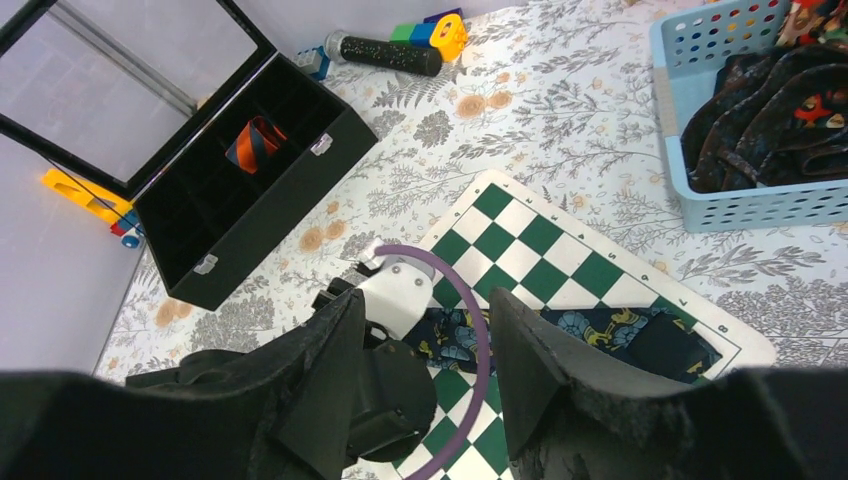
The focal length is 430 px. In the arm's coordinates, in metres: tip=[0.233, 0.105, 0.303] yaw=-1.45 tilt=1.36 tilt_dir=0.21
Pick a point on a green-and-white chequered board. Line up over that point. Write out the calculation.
Green-and-white chequered board: pixel (516, 245)
Where the gripper would land: (562, 398)
Gap right in the image ≈ -0.027 m
Gap up in the image ≈ 0.161 m
Image right, in the arm's axes = (cos(yaw), sin(yaw)) = (cos(-1.45), sin(-1.45)) = (0.121, -0.993)
Image up, in the arm's axes = (-sin(yaw), cos(yaw)) = (0.993, 0.121)
Move = gap right × image right + gap up × image up = -0.027 × (0.121, -0.993) + 0.161 × (0.993, 0.121) = (0.157, 0.046) m
Target = tip + move = (0.233, 0.105) + (0.157, 0.046) = (0.390, 0.151) m
Length of the move = √(0.157² + 0.046²) = 0.164 m
Lined up already (within 0.02 m)? 0.164 ≥ 0.02, so no
